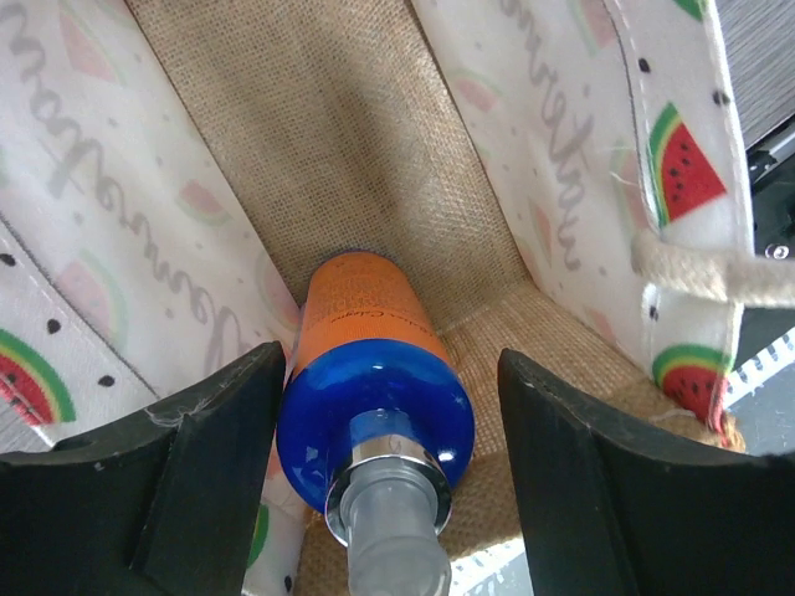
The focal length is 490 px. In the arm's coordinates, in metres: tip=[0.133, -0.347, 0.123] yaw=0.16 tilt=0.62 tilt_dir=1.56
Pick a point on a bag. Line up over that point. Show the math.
Bag: pixel (393, 137)
Spot straight below the gripper: (390, 355)
Error right in the picture ≈ 0.013 m
Error up in the picture ≈ 0.069 m
Picture right, in the arm's axes = (cos(yaw), sin(yaw)) = (cos(0.16), sin(0.16)) = (0.987, 0.159)
Picture up, in the arm's axes = (-sin(yaw), cos(yaw)) = (-0.159, 0.987)
Move = error right * picture right + error up * picture up = 0.013 * (0.987, 0.159) + 0.069 * (-0.159, 0.987) = (0.002, 0.070) m
New position = tip + move = (0.133, -0.347) + (0.002, 0.070) = (0.135, -0.277) m
Distance to move = sqrt(0.002^2 + 0.070^2) = 0.070 m
Lined up before moving (within 0.02 m)? 0.070 >= 0.02, so no
